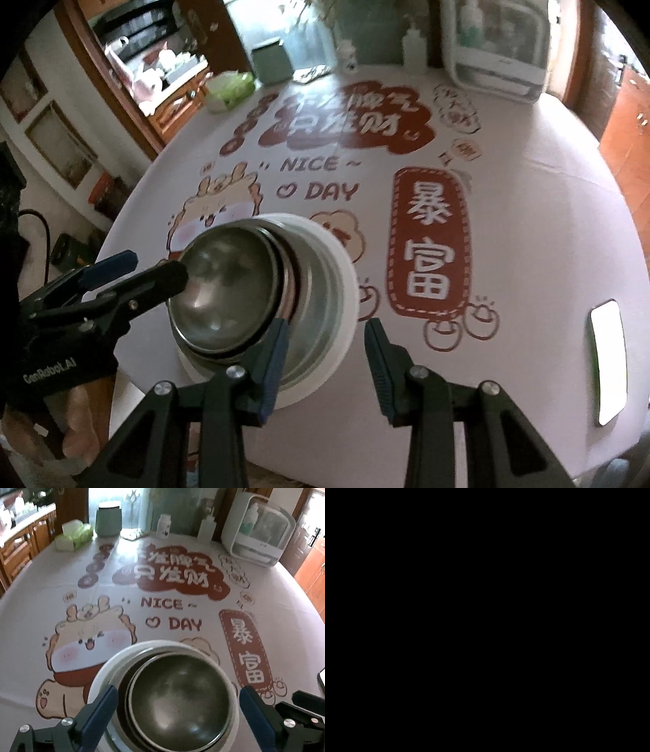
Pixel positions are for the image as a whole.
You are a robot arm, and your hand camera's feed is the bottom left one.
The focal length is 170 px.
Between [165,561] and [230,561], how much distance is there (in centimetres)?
26.6

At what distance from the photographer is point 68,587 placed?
385 mm

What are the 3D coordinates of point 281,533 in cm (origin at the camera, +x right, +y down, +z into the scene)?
(47.0, -38.0, 50.6)

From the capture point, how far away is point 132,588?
40.1 cm

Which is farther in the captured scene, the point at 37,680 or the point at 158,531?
the point at 158,531

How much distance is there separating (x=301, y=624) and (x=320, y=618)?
206 mm

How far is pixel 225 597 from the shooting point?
1.396 ft

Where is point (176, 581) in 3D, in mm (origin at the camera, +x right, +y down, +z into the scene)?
(37, -104, 443)

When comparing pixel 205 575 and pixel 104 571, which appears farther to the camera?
pixel 205 575

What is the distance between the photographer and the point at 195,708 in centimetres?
16.1

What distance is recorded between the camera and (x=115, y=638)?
11.90 inches

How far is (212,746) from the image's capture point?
0.136 meters

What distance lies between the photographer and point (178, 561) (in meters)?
0.519

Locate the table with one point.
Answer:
(26, 648)

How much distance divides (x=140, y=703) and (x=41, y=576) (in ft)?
1.599

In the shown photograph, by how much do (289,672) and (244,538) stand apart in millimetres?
496

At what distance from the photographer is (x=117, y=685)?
176 mm

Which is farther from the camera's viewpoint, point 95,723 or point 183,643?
point 183,643
